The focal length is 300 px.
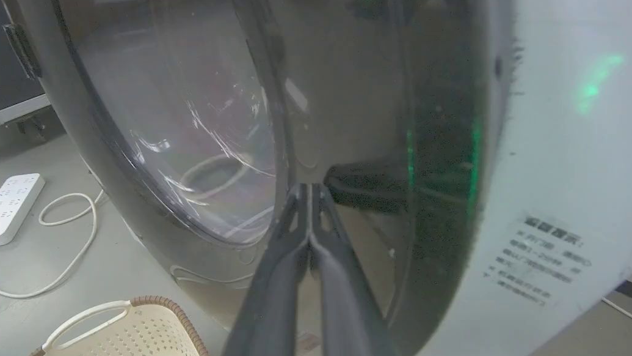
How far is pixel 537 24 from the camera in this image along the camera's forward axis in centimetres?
9.4

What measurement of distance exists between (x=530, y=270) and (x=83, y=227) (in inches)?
35.06

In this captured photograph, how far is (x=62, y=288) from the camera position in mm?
585

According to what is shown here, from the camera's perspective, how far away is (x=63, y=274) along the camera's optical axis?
1.990 feet

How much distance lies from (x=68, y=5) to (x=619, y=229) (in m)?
0.427

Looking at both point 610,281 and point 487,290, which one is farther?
point 487,290

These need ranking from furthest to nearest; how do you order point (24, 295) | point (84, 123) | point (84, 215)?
point (84, 215) > point (24, 295) > point (84, 123)

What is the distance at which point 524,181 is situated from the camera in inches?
4.70

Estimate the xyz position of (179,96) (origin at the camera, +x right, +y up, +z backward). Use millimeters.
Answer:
(-147, 88, -314)

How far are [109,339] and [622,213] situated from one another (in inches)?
22.69

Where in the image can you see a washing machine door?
(341, 81)

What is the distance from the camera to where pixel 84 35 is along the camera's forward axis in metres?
0.287

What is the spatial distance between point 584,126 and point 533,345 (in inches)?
4.80

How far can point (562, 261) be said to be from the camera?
0.126m

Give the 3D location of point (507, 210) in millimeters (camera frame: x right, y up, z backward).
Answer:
(81, -14, -129)

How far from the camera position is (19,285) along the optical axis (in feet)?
1.910

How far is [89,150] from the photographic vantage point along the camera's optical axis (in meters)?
0.347

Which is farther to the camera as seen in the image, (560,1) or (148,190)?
(148,190)
